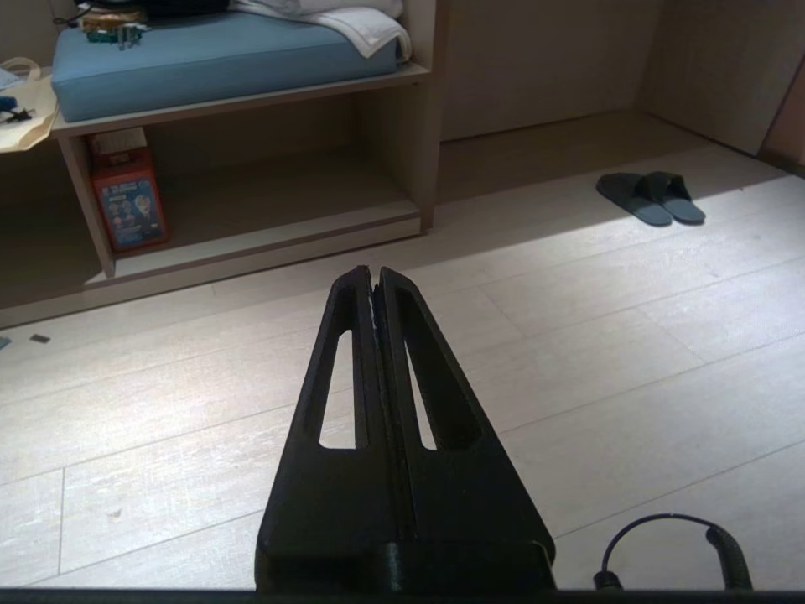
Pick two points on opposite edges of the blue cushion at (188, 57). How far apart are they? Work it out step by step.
Real size: about 57.7 cm
Endpoints: (52, 77), (341, 35)
Size in the image = sqrt((341 - 52)^2 + (77 - 35)^2) = 292 px
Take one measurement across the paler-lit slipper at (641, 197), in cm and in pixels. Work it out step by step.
Real size: about 23.0 cm
Endpoints: (604, 174), (671, 216)
Size in the image = sqrt((671 - 604)^2 + (216 - 174)^2) = 79 px
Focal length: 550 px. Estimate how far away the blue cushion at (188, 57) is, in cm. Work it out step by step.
Depth = focal length * real size / size in the image = 550 * 57.7 / 292 = 108.7 cm
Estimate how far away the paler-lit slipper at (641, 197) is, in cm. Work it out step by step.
Depth = focal length * real size / size in the image = 550 * 23.0 / 79 = 160.1 cm
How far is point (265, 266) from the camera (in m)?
1.356
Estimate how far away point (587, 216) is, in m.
1.514
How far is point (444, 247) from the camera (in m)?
1.421
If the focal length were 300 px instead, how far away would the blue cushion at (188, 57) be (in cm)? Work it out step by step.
Depth = focal length * real size / size in the image = 300 * 57.7 / 292 = 59.3 cm
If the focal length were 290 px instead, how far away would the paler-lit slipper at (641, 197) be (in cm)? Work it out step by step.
Depth = focal length * real size / size in the image = 290 * 23.0 / 79 = 84.4 cm
